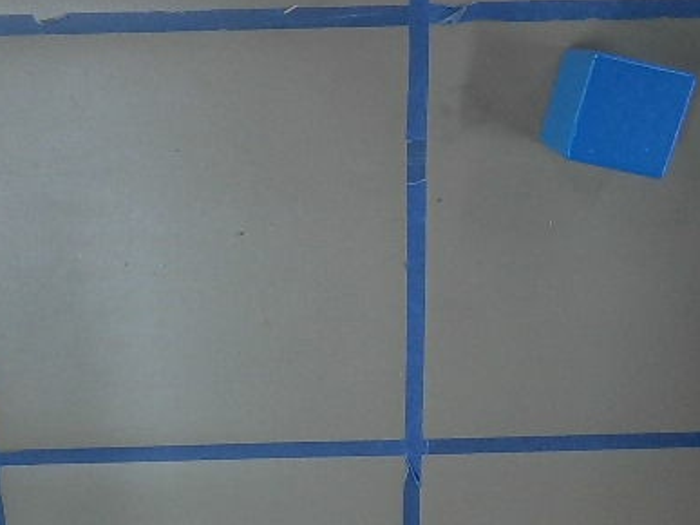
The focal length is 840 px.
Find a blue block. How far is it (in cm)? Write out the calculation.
Pixel: (614, 114)
Edge pixels: (552, 97), (681, 128)
Size in pixels = √((681 − 552)² + (128 − 97)²) = 133 px
Actual size ≈ 6.2 cm
Distance from the camera = focal length × actual size / size in pixels = 840 × 6.2 / 133 = 39.2 cm
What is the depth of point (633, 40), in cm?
42.2
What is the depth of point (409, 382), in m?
0.475
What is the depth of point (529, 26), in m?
0.419
